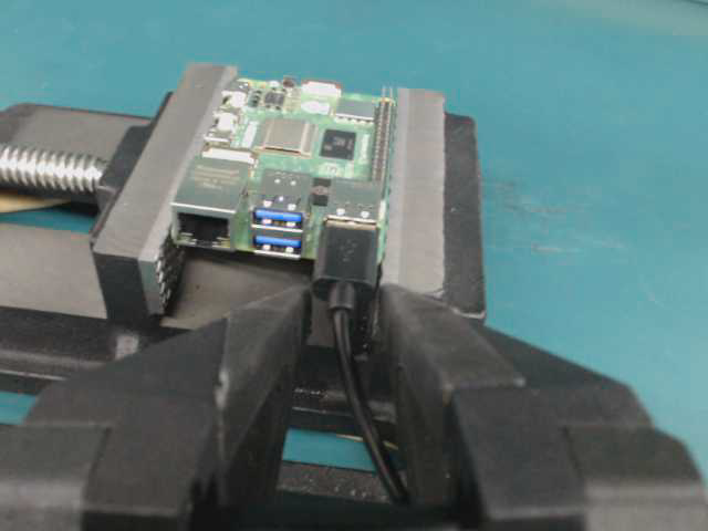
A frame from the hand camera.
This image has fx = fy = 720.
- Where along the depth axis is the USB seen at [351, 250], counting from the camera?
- 16.6 centimetres.
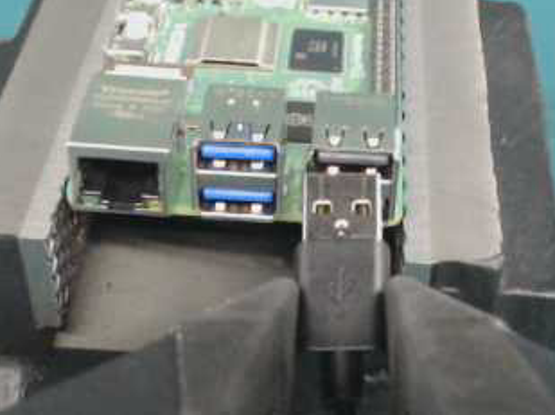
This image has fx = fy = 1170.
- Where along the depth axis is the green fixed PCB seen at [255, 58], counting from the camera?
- 22.8 centimetres.
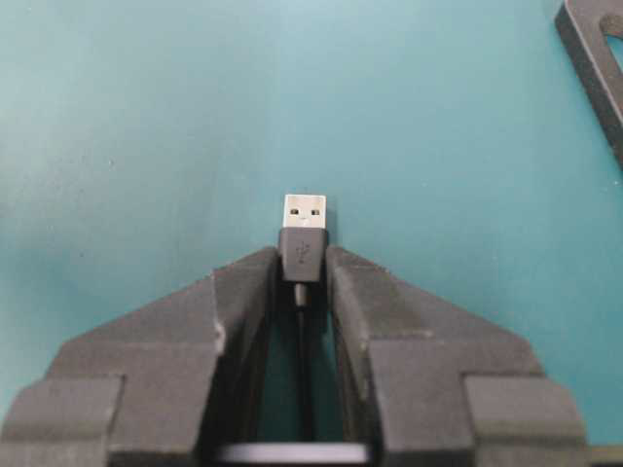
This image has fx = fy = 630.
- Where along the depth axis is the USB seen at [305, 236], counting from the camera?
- 16.6 centimetres.
